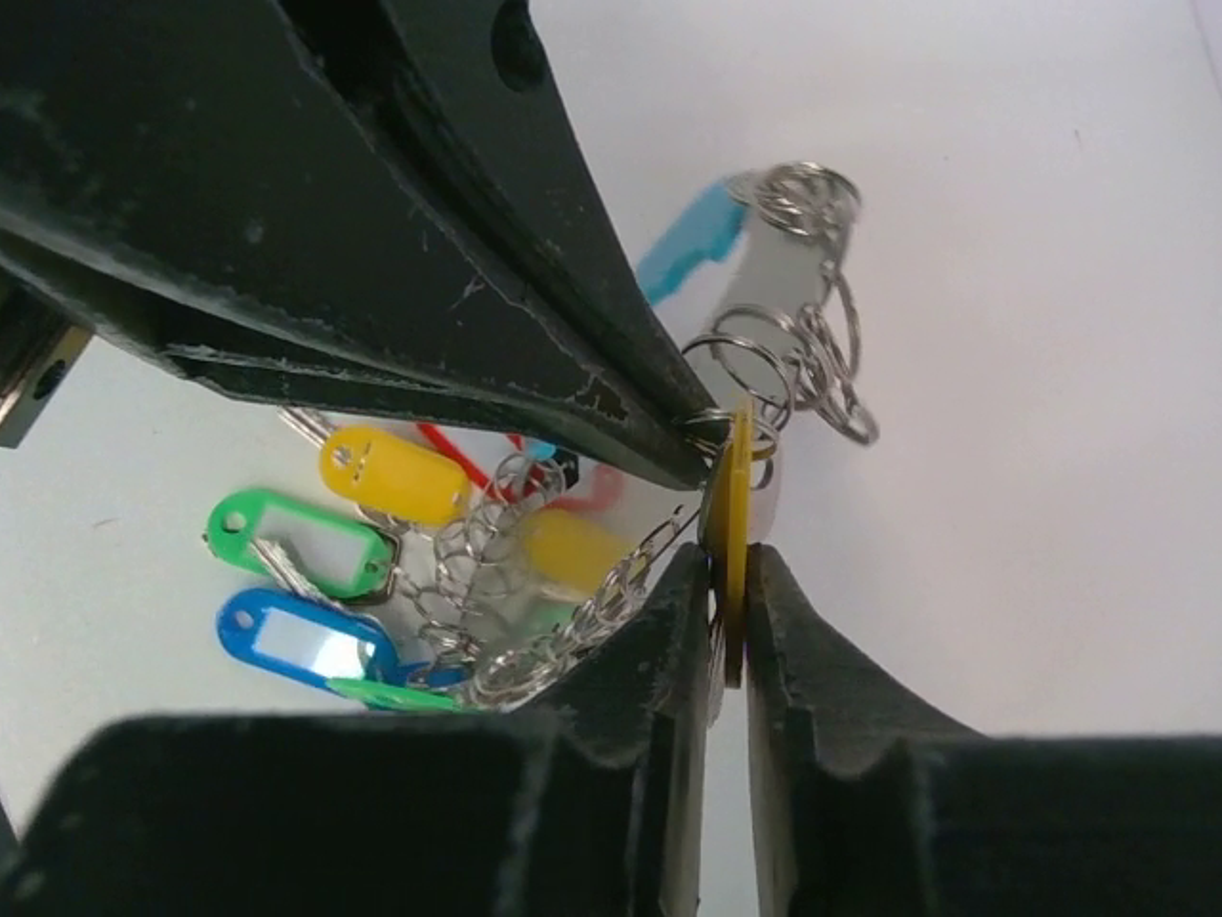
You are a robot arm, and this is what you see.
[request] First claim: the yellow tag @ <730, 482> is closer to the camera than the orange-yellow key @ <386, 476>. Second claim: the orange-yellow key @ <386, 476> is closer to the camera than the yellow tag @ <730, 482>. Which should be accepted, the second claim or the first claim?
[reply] the first claim
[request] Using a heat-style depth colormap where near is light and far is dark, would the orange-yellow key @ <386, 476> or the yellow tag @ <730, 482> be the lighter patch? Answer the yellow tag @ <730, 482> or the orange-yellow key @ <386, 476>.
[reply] the yellow tag
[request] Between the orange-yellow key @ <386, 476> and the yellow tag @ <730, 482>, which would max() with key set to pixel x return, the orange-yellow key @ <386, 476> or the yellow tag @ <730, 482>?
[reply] the yellow tag
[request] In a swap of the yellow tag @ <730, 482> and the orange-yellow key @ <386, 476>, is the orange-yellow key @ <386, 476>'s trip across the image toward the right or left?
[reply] right
